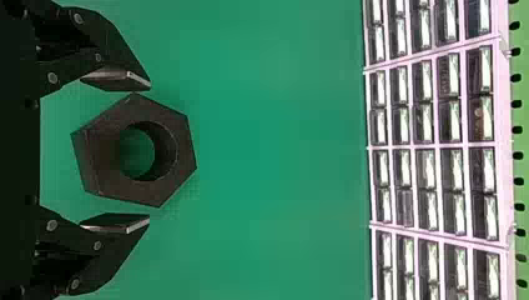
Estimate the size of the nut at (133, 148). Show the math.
Actual span ≈ 8.5 cm
Edge pixels: (122, 99), (146, 204)
Apparent span = √((146 - 122)² + (204 - 99)²) = 108 px
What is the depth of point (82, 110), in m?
0.239
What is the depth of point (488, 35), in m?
0.422
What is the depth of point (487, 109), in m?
0.423
